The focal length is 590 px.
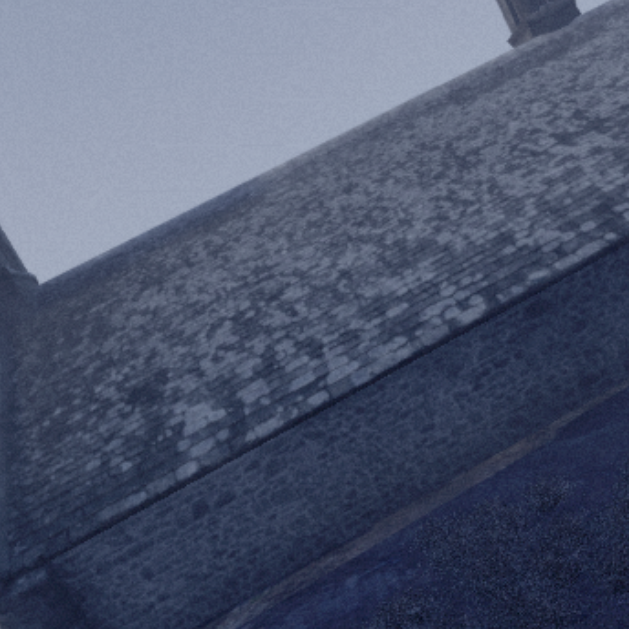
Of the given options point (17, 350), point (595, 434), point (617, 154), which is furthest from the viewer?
point (17, 350)

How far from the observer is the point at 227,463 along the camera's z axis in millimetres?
12083

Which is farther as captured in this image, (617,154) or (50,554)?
(617,154)

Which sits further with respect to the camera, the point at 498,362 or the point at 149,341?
the point at 149,341

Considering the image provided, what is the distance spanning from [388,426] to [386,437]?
0.79ft

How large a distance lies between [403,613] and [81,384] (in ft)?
33.4

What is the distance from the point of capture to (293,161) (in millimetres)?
18865

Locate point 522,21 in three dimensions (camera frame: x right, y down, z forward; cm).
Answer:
(683, -940, 1974)

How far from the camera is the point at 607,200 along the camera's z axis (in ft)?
44.2

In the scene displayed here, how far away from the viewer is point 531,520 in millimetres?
8658

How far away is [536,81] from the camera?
59.6 ft

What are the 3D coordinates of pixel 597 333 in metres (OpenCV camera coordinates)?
(6.33, 0.46, 12.60)

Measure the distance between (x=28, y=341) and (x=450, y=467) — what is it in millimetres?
11780

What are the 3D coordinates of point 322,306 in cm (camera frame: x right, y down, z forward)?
(24, -13, 1400)

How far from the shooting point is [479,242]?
13832 mm

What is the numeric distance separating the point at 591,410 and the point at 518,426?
1565mm

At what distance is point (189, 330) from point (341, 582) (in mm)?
7340

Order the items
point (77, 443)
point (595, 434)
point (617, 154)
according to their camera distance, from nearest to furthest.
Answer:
point (595, 434)
point (77, 443)
point (617, 154)

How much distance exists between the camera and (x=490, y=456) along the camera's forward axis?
12341 mm

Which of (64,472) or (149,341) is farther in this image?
(149,341)

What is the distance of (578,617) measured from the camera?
6.20 m

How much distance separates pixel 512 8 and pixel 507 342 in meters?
13.6

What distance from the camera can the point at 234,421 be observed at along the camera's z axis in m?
12.4
